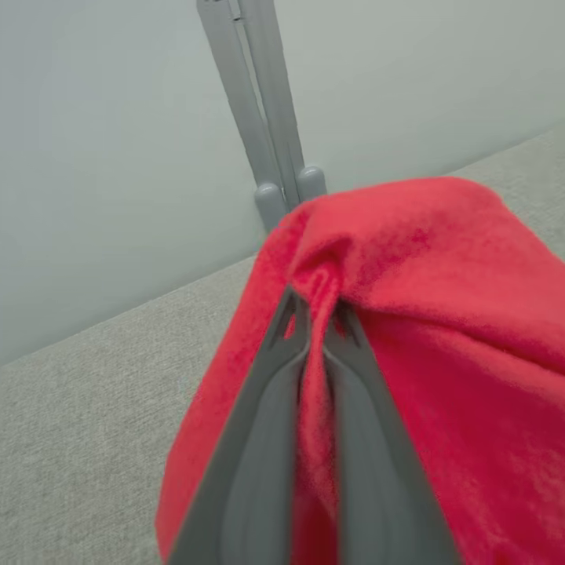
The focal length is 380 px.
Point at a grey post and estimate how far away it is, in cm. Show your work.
Location: (264, 118)
Endpoints: (233, 116), (292, 98)
Size in pixels = √((292 - 233)² + (116 - 98)²) = 62 px
True size ≈ 7.5 cm
Depth = focal length · true size / size in pixels = 380 · 7.5 / 62 = 46.0 cm
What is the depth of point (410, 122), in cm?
53.8
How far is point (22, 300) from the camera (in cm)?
48.1
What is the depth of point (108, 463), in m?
0.186
